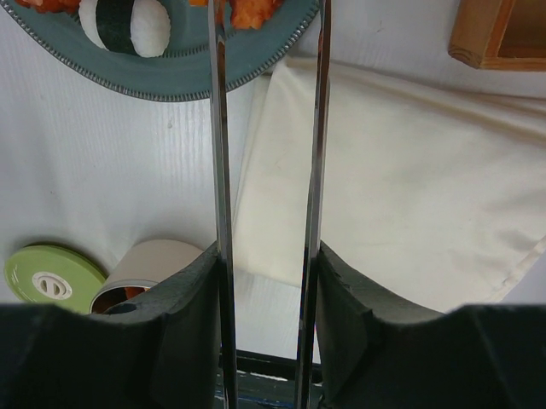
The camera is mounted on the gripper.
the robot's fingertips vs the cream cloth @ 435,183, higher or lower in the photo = Lower
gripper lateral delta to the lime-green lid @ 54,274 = Left by 9 inches
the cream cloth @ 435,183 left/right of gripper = Right
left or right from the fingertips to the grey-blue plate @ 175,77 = Left
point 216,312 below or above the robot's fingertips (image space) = Below
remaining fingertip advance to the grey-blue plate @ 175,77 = 5 inches
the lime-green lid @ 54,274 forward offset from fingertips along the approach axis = 3 inches
